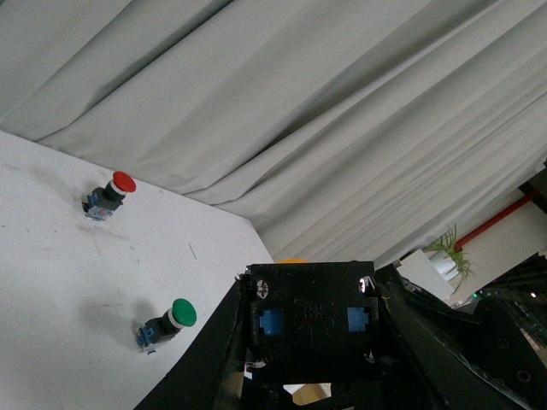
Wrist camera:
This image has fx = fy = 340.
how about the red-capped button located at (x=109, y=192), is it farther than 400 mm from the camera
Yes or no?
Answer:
yes
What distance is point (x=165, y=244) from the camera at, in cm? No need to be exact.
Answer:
Approximately 61 cm.
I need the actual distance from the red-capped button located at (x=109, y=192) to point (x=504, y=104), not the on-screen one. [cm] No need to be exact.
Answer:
Around 122 cm.
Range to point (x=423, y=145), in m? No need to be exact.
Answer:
Roughly 1.08 m.
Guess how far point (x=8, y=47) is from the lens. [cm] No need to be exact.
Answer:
Roughly 36 cm from the viewpoint.
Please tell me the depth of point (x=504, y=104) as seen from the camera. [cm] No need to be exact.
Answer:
Depth: 111 cm.
